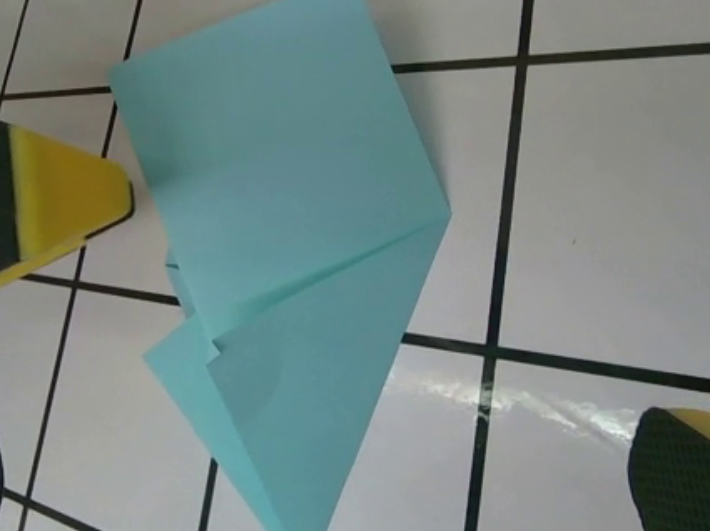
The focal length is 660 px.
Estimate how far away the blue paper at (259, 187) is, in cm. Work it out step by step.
Physical span ≈ 15.5 cm
Endpoints: (197, 32), (360, 441)
Span in the image = √((360 - 197)² + (441 - 32)²) = 440 px
Distance from the camera = focal length × physical span / span in the image = 660 × 15.5 / 440 = 23.2 cm
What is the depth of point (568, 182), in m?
0.211
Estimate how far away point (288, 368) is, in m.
0.224
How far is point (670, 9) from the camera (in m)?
0.208
